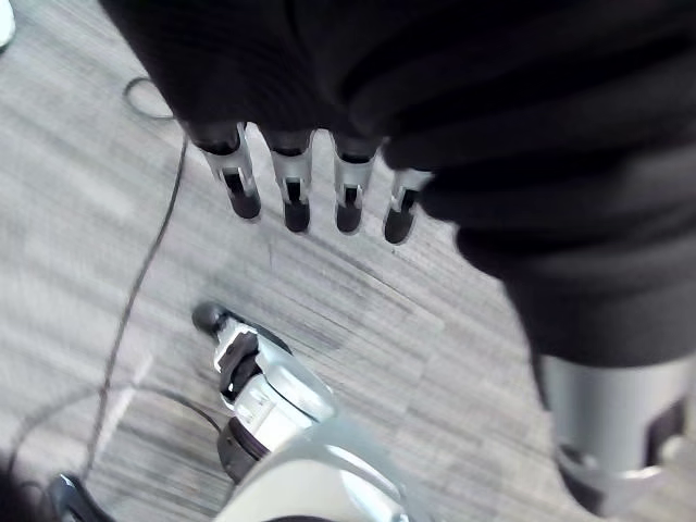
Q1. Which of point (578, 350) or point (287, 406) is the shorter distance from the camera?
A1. point (578, 350)

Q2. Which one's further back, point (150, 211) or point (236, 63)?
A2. point (150, 211)

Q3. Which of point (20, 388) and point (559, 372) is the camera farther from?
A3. point (20, 388)

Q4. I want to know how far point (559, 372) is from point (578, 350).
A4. 1.0cm

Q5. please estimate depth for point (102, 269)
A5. 54.3cm

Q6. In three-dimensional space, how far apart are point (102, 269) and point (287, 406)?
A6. 42.7cm

